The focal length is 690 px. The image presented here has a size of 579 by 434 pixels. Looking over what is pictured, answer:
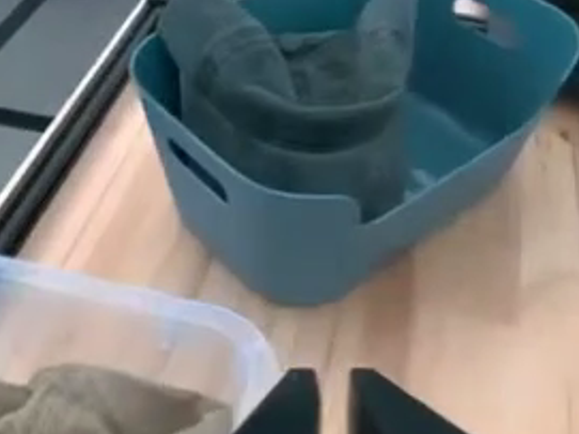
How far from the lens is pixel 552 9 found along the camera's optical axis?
0.48 m

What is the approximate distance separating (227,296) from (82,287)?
182 mm

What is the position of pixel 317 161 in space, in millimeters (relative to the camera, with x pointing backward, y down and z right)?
(-441, -34, 17)

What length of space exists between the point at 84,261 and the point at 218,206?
11.9cm

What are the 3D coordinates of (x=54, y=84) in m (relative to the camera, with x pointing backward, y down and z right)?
(-2.055, -0.385, -0.691)

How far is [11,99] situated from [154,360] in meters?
1.92

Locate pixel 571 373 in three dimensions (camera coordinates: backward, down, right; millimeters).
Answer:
(-421, 96, 173)

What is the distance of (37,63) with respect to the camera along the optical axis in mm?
2125

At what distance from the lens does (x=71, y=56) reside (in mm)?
2157

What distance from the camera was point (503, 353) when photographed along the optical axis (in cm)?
42.9

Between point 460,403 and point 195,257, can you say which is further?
point 195,257

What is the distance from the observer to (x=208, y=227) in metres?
0.45

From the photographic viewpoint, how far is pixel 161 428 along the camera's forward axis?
0.25 metres

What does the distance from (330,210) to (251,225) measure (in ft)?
0.17

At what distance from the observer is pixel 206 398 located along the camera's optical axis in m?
0.26

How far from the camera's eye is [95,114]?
0.57m

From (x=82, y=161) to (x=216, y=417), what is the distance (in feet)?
1.13

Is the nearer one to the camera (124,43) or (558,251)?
(558,251)

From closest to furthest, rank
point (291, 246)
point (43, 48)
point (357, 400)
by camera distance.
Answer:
point (357, 400)
point (291, 246)
point (43, 48)

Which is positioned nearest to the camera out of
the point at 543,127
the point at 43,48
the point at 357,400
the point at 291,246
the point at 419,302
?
the point at 357,400

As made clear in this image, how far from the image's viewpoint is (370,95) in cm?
44.8

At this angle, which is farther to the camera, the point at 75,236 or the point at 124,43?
the point at 124,43

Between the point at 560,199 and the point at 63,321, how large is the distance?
392mm
